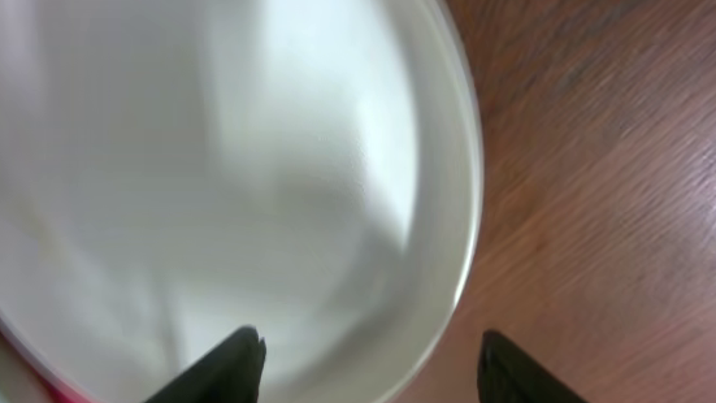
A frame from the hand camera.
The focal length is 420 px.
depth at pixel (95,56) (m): 0.140
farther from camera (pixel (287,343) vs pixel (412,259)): pixel (287,343)
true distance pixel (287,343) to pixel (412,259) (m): 0.056
